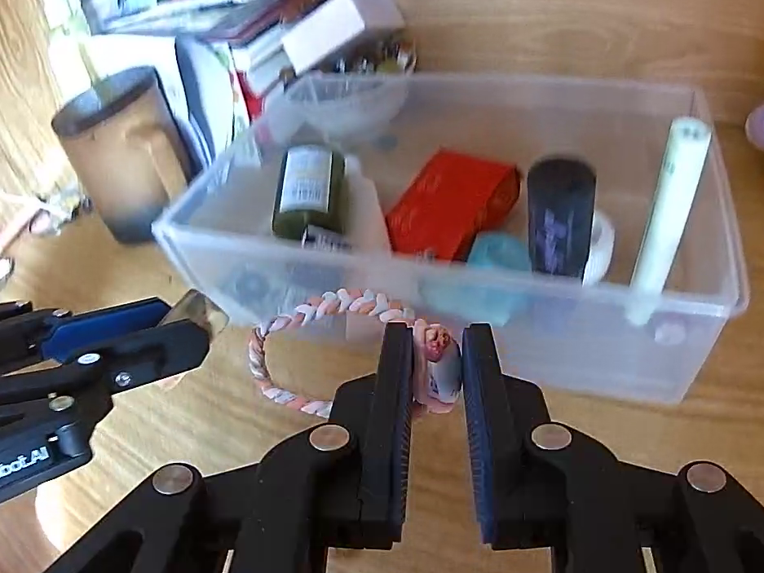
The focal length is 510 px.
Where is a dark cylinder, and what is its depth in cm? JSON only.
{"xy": [562, 214], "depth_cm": 17.8}
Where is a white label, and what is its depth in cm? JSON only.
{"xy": [311, 194], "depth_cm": 27.8}
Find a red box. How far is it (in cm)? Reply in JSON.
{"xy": [453, 202], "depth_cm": 28.6}
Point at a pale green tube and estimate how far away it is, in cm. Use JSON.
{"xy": [673, 214], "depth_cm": 17.9}
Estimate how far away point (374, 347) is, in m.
0.245
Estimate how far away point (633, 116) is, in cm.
27.4
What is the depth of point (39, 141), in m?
0.414
